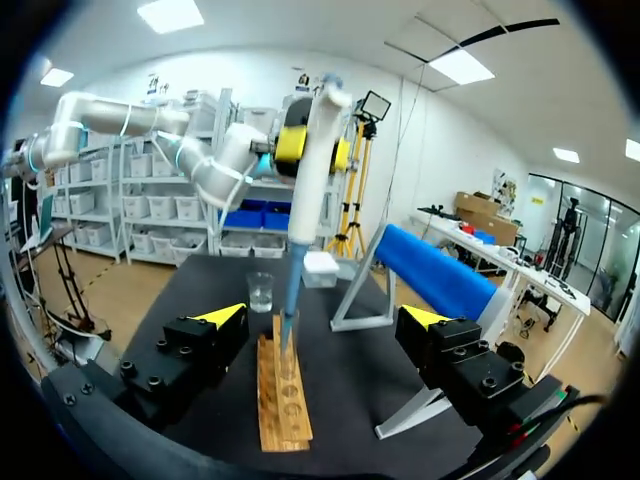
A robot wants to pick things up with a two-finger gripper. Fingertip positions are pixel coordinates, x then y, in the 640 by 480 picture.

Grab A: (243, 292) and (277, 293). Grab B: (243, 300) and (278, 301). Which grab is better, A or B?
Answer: A

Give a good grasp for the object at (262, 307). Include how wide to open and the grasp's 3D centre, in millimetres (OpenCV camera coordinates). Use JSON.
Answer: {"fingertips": [[243, 294], [277, 294]], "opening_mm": 84, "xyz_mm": [-155, 147, 484]}

